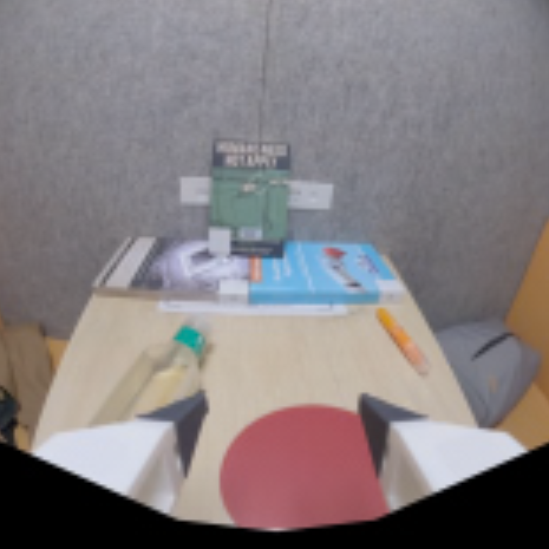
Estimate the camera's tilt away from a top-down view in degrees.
60 deg.

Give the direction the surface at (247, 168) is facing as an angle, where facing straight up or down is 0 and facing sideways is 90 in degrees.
73 deg.

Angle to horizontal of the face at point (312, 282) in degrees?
2 deg.

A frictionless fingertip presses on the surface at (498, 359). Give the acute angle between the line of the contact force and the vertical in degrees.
12 deg.

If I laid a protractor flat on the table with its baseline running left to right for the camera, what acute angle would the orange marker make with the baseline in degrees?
75 deg.

